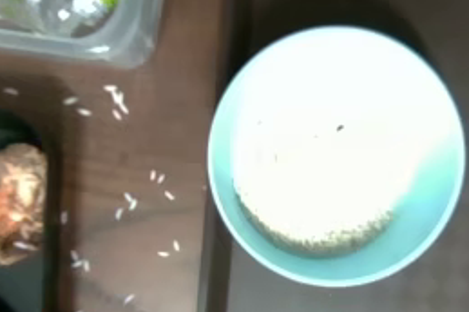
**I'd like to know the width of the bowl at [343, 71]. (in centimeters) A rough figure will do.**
The bowl at [343, 71]: about 12 centimeters.

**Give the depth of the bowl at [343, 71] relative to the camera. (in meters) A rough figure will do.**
The depth is 0.29 meters.

